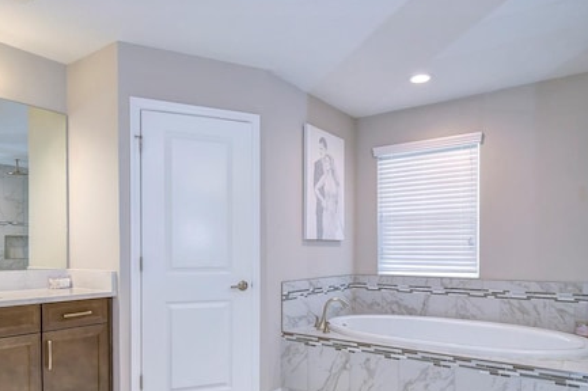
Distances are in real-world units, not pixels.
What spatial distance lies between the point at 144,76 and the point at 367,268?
2.47 meters

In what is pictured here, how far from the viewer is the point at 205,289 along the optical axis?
271cm

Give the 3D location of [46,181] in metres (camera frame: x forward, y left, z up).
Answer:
(2.79, 1.62, 0.09)

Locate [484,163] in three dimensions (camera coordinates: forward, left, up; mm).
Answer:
(3397, -1516, 247)

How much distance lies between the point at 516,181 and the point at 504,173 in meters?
0.11

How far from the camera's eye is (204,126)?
9.14ft

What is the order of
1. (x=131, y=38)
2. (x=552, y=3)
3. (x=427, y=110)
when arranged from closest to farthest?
(x=552, y=3), (x=131, y=38), (x=427, y=110)

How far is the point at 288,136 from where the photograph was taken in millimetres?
3208

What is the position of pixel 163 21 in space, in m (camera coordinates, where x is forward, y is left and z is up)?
(2.38, 0.71, 0.94)

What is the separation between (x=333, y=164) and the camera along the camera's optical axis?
12.1ft

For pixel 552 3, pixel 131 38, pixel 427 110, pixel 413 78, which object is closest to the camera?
pixel 552 3

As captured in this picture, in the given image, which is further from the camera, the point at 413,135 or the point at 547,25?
the point at 413,135

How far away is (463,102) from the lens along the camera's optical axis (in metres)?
3.52

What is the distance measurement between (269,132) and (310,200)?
646mm

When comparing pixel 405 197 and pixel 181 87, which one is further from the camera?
pixel 405 197

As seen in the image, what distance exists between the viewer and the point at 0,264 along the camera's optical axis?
2.55 metres

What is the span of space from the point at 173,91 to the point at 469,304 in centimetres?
270

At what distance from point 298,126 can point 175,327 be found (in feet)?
5.62

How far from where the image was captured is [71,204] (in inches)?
110

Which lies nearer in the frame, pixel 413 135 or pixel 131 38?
pixel 131 38

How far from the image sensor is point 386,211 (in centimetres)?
387

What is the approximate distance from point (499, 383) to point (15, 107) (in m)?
3.24

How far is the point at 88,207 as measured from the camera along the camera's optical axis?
2681mm
